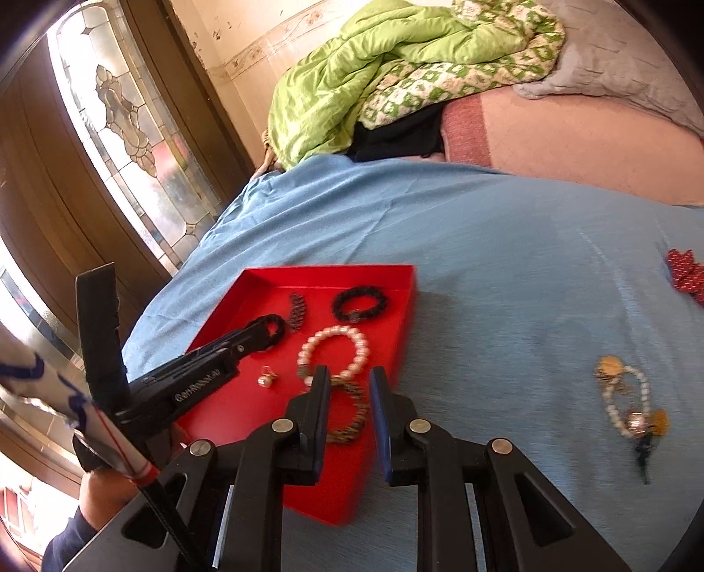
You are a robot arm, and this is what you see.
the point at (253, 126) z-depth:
983mm.
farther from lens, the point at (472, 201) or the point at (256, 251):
The point at (256, 251).
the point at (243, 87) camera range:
823mm.
